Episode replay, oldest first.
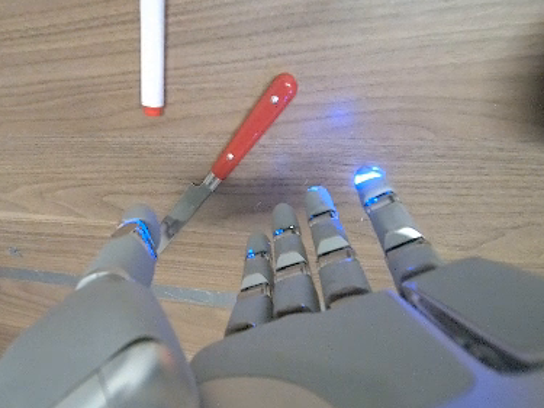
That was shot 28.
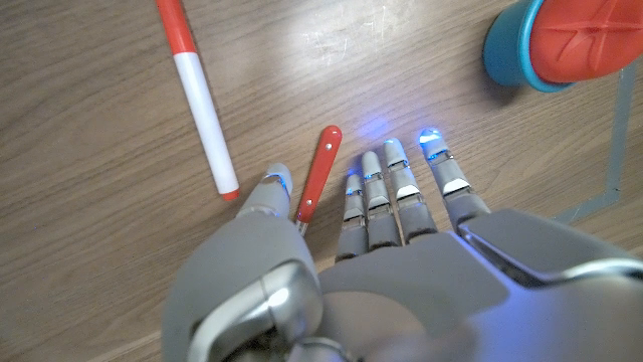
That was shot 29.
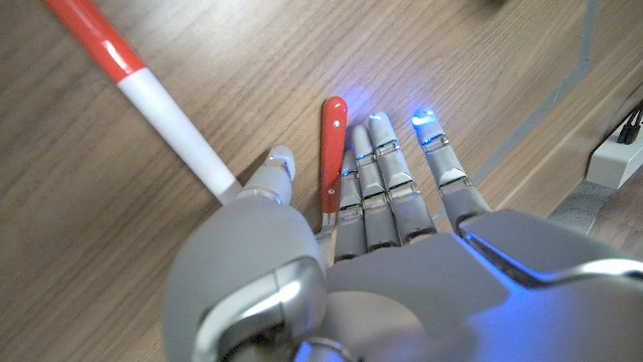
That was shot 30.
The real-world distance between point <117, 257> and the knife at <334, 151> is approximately 152 mm.
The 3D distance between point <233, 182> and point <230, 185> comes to 3 mm.
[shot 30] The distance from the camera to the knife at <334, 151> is 160 mm.
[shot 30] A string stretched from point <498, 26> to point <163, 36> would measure 252 mm.
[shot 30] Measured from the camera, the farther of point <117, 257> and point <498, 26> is point <498, 26>.
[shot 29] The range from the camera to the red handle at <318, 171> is 197 mm.
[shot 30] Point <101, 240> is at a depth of 132 mm.
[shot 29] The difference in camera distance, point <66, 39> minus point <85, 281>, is -53 mm.
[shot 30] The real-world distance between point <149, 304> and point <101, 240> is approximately 54 mm.
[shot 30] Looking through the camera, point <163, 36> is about 111 mm away.
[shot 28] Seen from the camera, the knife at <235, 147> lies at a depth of 248 mm.
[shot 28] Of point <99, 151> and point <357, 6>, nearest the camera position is point <357, 6>.
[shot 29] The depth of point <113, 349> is 233 mm.
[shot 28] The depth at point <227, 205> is 279 mm.
